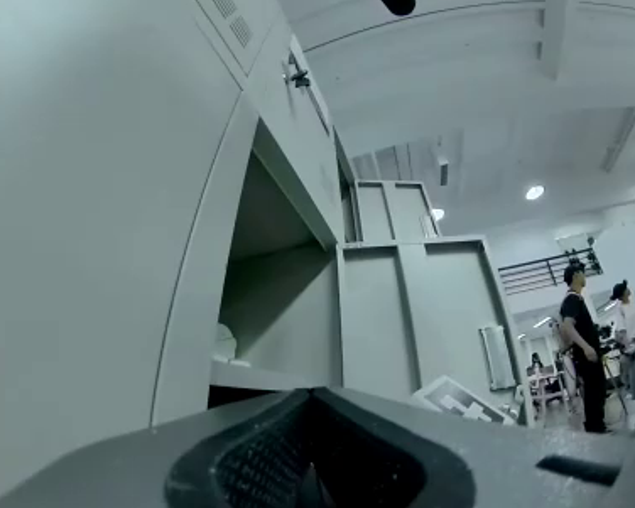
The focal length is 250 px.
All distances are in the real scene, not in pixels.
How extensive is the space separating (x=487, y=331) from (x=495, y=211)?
6.788 m

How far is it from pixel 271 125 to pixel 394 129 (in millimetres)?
1594

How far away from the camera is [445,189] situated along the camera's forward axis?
5201mm

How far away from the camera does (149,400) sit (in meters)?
0.075

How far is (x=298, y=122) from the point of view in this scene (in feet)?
1.151

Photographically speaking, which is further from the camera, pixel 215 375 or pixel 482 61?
pixel 482 61

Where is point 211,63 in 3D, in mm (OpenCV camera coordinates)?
(-79, -148, 162)

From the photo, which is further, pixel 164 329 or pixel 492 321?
pixel 492 321

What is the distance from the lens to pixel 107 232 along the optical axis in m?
0.076

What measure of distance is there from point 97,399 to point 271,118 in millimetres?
274

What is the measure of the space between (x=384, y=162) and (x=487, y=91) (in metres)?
3.362

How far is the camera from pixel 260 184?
331mm

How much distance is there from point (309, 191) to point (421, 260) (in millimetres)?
205

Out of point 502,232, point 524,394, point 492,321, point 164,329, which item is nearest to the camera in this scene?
point 164,329

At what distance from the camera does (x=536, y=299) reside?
17.067 ft

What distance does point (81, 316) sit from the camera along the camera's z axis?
0.061m

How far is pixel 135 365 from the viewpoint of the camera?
75 millimetres

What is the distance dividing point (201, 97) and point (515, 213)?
7486mm

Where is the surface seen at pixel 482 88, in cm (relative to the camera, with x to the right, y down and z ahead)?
(116.7, -117.1, 147.1)

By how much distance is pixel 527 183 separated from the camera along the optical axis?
475.8 centimetres

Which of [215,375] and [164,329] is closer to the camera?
[164,329]

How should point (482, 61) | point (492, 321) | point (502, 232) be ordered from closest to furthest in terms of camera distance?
1. point (492, 321)
2. point (482, 61)
3. point (502, 232)

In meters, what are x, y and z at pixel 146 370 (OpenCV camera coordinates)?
(-0.064, 0.043, 0.078)
